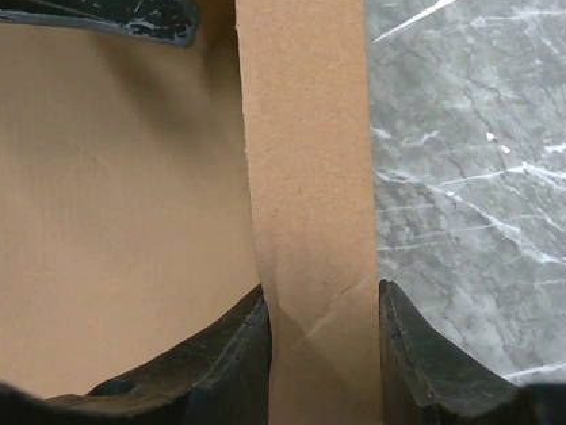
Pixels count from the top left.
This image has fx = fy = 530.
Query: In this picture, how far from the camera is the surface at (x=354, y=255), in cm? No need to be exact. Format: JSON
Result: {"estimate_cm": 12}
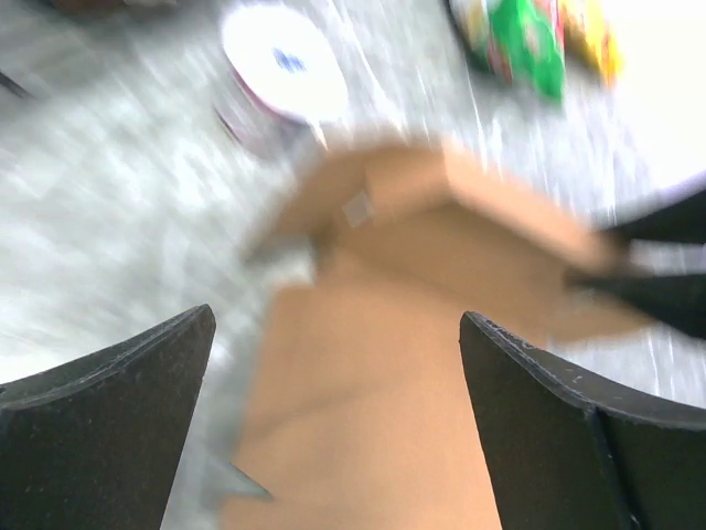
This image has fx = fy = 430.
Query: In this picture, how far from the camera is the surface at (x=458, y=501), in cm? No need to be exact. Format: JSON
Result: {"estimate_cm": 29}
